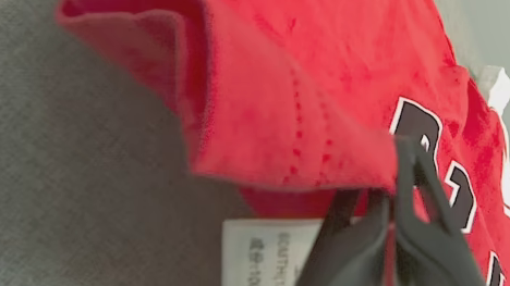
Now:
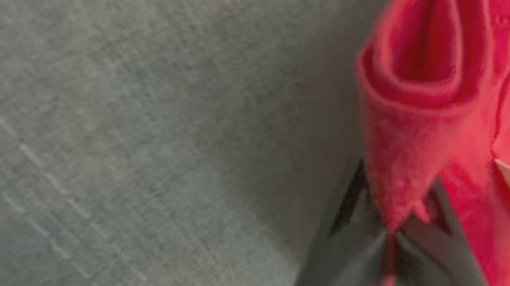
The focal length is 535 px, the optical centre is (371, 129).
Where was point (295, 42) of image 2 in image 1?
out of view
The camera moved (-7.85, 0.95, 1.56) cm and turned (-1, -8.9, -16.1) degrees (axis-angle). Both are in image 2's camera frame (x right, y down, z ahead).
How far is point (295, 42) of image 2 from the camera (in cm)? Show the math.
In image 1: out of view, so can't triangulate
Estimated depth ≈ 10.1 cm
